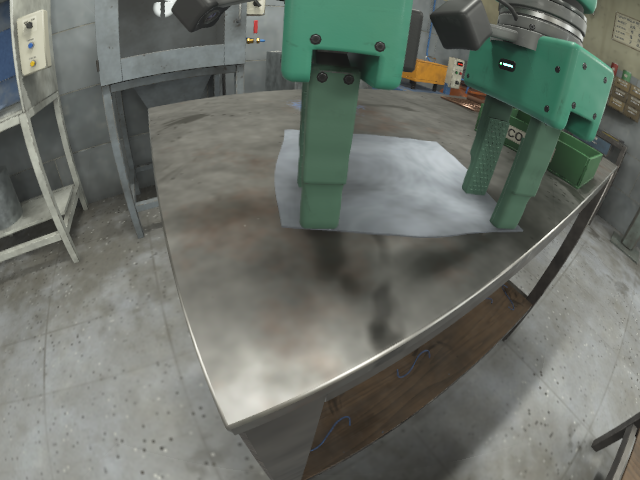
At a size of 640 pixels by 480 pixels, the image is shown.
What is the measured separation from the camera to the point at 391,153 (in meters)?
0.290

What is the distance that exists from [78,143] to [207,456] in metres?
1.860

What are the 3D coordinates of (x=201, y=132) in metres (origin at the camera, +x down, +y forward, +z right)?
(-0.122, 0.307, -0.134)

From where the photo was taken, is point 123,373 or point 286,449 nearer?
point 286,449

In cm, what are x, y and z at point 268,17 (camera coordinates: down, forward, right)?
(-145.6, 156.5, -33.7)

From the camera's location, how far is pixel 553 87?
11.4cm

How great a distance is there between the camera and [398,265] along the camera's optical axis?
0.527ft

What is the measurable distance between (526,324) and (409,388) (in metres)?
0.893

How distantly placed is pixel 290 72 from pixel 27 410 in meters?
1.383

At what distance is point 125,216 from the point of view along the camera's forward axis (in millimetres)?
1561

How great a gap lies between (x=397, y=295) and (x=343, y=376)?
0.171 ft

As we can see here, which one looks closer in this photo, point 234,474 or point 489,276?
point 489,276

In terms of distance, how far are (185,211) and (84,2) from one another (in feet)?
6.340

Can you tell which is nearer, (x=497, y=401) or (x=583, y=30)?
(x=583, y=30)

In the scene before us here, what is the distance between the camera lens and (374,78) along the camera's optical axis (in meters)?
0.105

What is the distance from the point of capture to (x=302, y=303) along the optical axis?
0.443 feet

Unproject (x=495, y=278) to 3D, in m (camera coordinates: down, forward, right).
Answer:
(0.023, 0.158, 0.106)

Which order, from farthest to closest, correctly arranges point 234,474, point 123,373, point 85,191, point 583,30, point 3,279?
point 85,191
point 3,279
point 123,373
point 234,474
point 583,30

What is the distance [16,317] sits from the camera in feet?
2.881

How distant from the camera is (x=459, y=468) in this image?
2.250 ft

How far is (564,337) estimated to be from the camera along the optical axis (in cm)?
108.8

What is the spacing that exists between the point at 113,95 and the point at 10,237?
4.076 feet

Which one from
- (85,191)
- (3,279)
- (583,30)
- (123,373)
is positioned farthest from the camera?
(85,191)
